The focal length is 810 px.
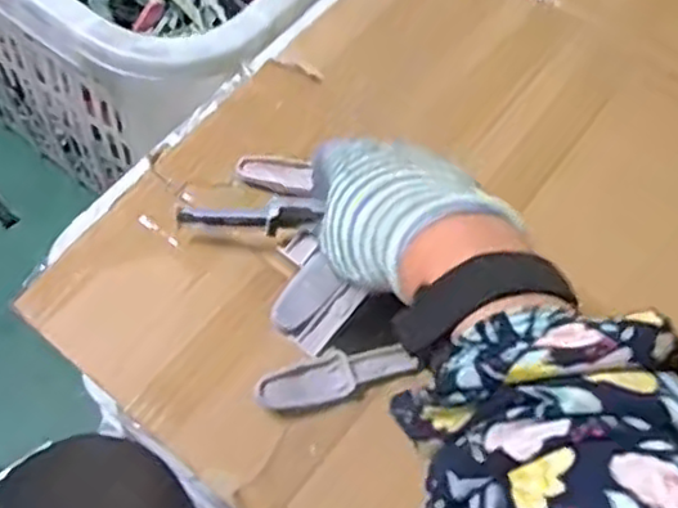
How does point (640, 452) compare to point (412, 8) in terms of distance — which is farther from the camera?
point (412, 8)

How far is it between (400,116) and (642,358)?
0.297 m

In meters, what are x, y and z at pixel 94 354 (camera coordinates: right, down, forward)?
(-0.140, 0.058, 0.450)

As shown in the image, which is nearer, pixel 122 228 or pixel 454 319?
pixel 454 319

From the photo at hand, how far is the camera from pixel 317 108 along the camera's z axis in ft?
1.764

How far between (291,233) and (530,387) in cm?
22.7

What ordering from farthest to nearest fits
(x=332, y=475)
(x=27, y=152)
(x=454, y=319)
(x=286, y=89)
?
(x=27, y=152), (x=286, y=89), (x=332, y=475), (x=454, y=319)

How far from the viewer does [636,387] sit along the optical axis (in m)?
0.280

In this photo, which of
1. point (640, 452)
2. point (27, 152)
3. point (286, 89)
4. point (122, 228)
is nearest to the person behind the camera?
point (640, 452)

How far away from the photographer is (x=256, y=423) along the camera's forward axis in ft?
1.404

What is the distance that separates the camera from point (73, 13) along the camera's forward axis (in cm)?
55.7

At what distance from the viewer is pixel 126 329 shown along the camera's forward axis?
0.456m

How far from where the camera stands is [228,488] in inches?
16.34

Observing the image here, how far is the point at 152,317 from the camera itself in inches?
18.06

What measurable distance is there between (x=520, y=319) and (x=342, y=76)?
292 mm

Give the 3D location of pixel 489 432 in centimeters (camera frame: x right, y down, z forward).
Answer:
(4.7, 5.7, 27.1)

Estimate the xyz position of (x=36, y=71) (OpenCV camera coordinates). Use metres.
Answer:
(-0.293, -0.177, 0.747)

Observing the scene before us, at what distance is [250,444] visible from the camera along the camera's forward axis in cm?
42.4

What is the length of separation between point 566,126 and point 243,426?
302 millimetres

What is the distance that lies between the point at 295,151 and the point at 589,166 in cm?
19.2

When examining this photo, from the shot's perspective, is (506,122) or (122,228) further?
(506,122)

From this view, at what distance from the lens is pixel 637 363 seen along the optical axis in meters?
0.281

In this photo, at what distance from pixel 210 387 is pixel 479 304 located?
17.3 cm
